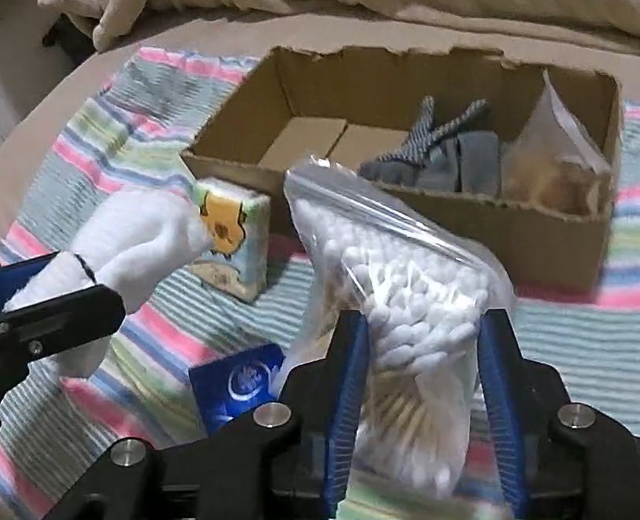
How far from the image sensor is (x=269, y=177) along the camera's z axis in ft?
0.882

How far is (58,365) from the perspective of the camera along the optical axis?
169 millimetres

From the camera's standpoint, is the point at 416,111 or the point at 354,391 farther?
the point at 416,111

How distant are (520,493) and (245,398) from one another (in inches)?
6.74

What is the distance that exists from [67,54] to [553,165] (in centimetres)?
195.4

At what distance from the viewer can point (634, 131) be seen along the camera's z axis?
28.1 centimetres

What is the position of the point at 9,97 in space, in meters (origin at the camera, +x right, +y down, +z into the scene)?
(-1.214, -0.542, 1.499)

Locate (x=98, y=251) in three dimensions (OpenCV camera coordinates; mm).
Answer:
(-90, -1, 182)

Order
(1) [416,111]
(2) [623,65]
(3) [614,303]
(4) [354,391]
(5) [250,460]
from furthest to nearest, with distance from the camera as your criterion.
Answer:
1. (2) [623,65]
2. (1) [416,111]
3. (3) [614,303]
4. (4) [354,391]
5. (5) [250,460]

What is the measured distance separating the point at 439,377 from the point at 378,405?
1.9 cm

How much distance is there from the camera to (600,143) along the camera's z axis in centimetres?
27.3

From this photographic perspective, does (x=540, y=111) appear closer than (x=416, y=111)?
Yes

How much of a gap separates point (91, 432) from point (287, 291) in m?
0.149

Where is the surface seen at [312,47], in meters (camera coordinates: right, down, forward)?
(-0.015, -0.238, 0.515)

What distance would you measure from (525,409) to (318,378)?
0.041 metres

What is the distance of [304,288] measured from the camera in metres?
0.295

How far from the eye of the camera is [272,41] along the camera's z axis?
54.5 cm

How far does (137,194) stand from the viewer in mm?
197

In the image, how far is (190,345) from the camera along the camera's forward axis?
0.300 metres

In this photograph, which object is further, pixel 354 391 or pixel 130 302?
pixel 130 302

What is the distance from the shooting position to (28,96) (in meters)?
1.575

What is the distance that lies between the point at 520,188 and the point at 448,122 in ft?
0.307

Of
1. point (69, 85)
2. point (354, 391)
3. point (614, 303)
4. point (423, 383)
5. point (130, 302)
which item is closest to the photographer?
point (354, 391)
